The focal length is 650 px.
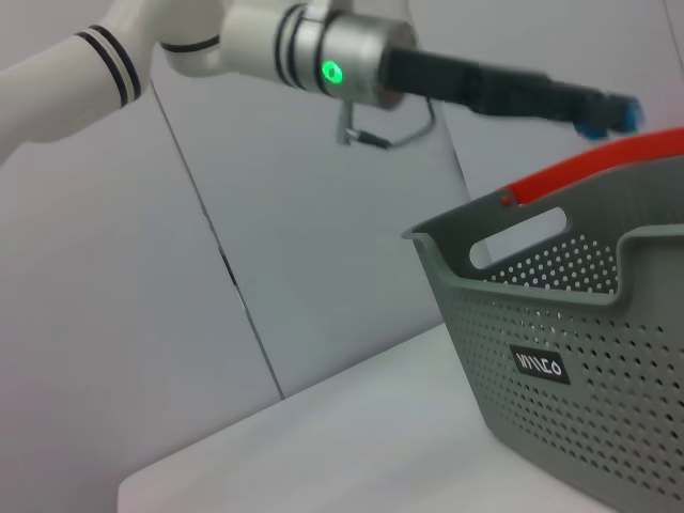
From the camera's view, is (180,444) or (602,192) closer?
(602,192)

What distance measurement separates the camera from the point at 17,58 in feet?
2.566

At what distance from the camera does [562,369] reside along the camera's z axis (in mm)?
404

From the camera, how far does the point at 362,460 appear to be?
62.4cm

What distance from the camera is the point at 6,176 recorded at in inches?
31.04

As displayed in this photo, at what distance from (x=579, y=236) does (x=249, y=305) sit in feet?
1.454

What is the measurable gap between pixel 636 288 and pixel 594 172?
347 mm

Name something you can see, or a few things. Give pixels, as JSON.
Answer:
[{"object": "blue block", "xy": [631, 114]}]

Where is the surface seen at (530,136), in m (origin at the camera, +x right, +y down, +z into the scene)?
(0.224, -0.150, 0.802)

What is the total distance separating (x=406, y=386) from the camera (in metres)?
0.762

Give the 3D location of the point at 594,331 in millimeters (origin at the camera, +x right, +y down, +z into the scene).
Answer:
(136, 41, 360)

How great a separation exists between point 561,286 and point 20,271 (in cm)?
63.1

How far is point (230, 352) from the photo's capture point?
87.6 cm

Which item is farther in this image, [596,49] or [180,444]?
[180,444]

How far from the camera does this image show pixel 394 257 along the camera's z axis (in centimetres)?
93.0

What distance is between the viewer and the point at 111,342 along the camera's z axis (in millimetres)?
835

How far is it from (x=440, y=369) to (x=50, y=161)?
1.763 feet
